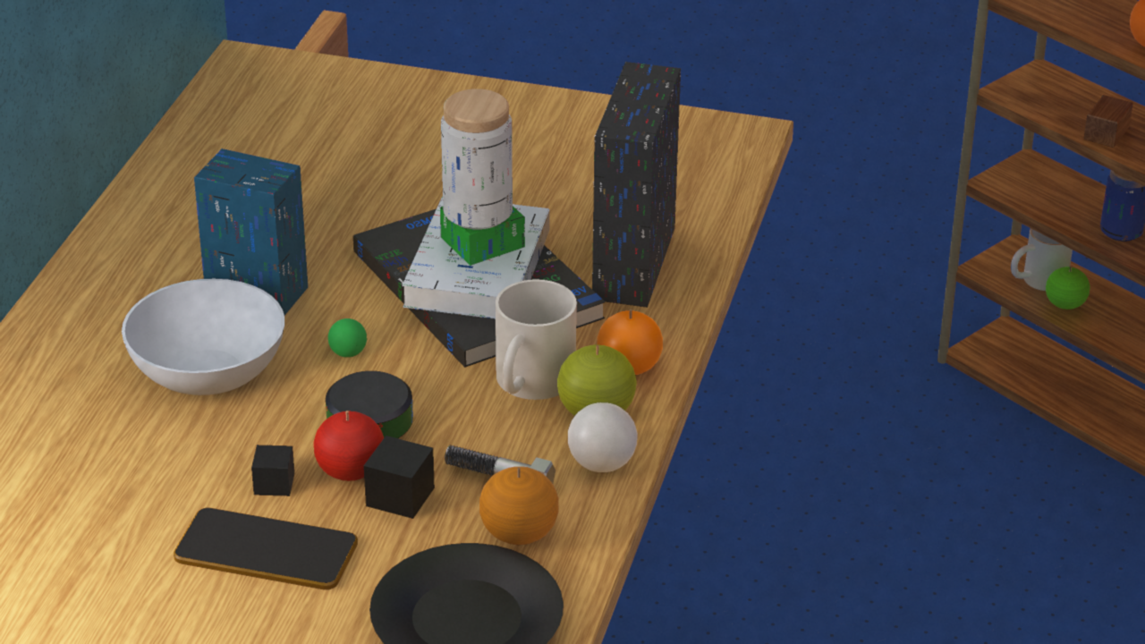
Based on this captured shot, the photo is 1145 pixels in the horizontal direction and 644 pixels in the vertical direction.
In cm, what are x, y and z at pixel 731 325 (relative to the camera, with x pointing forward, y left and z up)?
(393.6, -25.1, -0.5)

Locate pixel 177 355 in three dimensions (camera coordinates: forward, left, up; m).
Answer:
(2.529, 0.402, -0.034)

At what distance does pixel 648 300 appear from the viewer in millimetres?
2608

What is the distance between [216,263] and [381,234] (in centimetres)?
19.5

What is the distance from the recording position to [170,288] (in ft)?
8.315

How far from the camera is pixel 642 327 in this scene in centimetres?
248.4

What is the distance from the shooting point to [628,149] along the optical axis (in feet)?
8.219

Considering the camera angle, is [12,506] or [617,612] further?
[617,612]

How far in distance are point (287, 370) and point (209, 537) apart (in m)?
0.272

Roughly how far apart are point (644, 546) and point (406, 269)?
0.985 m

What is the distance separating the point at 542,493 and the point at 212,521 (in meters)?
0.312

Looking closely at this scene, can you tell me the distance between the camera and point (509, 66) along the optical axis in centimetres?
459.8

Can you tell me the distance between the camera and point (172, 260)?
2.677 meters

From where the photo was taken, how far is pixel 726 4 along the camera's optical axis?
15.745 feet

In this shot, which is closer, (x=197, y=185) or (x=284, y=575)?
(x=284, y=575)

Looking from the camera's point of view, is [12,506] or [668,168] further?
[668,168]

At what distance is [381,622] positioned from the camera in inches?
86.33
